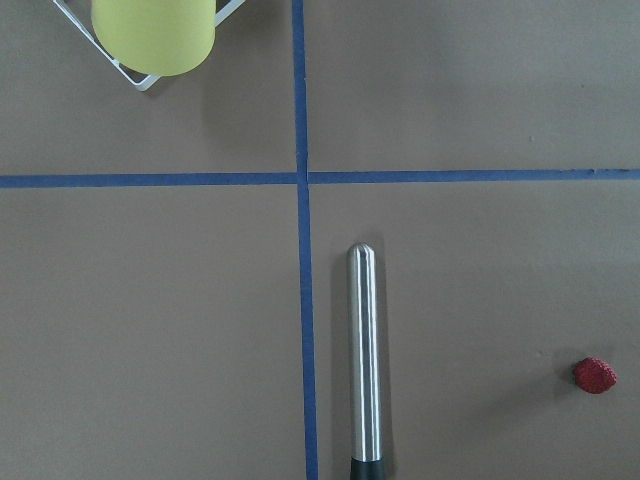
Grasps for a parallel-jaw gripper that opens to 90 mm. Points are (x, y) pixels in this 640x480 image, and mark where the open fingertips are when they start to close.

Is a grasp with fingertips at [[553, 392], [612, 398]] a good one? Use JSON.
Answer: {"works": false, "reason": "slips"}

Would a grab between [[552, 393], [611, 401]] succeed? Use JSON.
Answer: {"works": false, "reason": "slips"}

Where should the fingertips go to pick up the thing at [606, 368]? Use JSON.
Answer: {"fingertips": [[577, 400], [595, 346]]}

